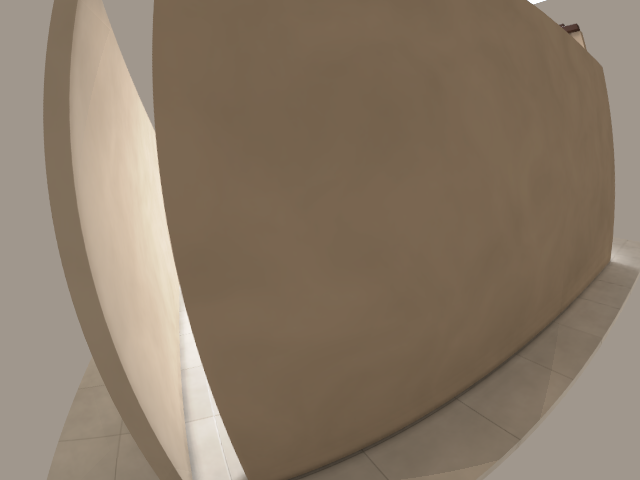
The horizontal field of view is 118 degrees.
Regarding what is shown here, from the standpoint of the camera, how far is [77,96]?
443 millimetres

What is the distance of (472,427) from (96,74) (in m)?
1.490

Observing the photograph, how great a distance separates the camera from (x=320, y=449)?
2.406 ft

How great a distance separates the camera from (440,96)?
727 millimetres

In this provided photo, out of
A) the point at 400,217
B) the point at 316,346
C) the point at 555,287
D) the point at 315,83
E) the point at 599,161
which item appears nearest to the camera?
the point at 315,83

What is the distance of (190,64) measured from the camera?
47.6cm

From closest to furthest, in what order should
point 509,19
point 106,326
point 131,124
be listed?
point 106,326 < point 509,19 < point 131,124

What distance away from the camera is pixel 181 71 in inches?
18.59

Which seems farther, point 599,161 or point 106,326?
point 599,161

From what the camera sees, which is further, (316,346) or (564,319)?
(564,319)

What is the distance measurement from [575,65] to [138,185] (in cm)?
240.7

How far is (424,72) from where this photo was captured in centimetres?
69.5

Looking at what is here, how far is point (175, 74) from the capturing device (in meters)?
0.469

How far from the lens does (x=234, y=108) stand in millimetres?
526

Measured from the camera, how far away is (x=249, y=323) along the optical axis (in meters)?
0.600

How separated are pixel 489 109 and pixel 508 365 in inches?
38.88

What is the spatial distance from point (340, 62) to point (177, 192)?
43.2 cm

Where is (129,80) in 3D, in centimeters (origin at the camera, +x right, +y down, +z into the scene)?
(-84.1, -70.4, 106.8)

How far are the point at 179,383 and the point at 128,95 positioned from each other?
4.107 ft

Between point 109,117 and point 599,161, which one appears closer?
point 109,117

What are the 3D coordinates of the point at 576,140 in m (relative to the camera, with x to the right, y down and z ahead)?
(1.338, -0.519, 1.176)

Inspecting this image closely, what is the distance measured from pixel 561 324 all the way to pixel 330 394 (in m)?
1.307

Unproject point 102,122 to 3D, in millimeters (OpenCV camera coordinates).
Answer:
(-578, -312, 645)
